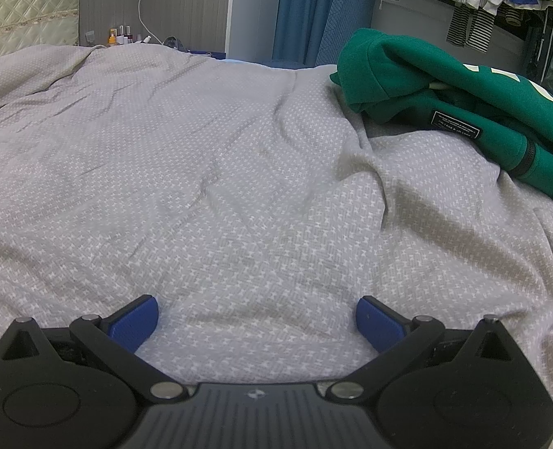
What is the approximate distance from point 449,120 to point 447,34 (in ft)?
6.26

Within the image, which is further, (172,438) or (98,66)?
(98,66)

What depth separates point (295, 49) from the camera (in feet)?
6.28

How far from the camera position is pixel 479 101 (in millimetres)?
270

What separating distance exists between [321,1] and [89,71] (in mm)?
1867

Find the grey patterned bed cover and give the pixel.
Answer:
[177,176]

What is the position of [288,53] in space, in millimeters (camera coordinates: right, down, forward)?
(92, -1203, 1931)

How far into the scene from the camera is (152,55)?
481 millimetres

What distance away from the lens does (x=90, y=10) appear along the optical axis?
849 millimetres

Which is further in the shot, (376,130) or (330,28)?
(330,28)

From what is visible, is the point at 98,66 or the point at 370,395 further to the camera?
the point at 98,66

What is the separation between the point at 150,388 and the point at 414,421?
0.06 metres

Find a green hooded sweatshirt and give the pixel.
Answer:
[459,110]

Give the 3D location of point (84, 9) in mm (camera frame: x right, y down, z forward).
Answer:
(-746, -863, 813)

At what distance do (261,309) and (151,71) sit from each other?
1.531 ft

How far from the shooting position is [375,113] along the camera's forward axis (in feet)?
1.03

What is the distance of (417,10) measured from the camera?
1563 millimetres

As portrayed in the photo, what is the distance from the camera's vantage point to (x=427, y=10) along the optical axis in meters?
1.54

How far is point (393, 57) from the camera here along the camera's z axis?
0.891 feet
